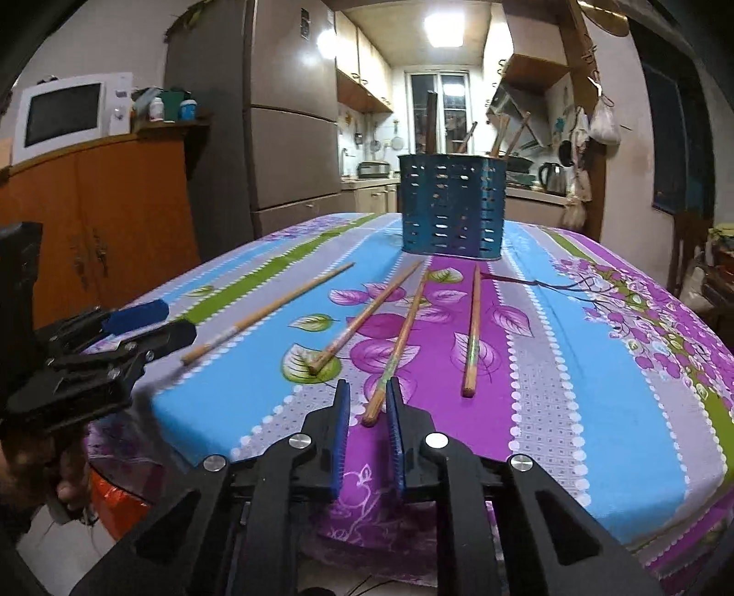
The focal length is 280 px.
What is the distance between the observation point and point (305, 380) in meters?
0.162

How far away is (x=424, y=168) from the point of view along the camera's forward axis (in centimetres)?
33.2

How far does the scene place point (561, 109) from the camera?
1165mm

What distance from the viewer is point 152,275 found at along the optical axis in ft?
2.293

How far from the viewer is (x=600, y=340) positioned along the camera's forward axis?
0.170m

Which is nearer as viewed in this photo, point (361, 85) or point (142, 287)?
point (142, 287)

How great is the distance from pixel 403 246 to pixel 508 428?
0.329 m

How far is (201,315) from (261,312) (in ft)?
0.233

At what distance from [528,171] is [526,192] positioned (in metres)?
0.658

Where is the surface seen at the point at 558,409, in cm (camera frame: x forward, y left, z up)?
(12.2, -10.6, -5.3)

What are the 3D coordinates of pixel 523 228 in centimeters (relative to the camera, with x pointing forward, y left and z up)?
(58.1, -37.9, 20.2)

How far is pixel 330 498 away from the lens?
0.063m

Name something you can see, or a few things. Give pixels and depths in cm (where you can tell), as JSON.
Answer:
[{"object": "tall fridge", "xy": [294, 124], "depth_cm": 83.1}, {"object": "blue perforated utensil holder", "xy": [453, 205], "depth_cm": 34.0}, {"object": "white microwave", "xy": [69, 115]}]

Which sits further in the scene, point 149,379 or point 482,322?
point 482,322

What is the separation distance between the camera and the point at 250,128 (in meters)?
0.677

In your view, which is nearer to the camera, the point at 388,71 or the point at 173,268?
the point at 173,268

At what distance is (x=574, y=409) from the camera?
0.119 meters

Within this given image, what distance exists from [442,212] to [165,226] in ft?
2.758
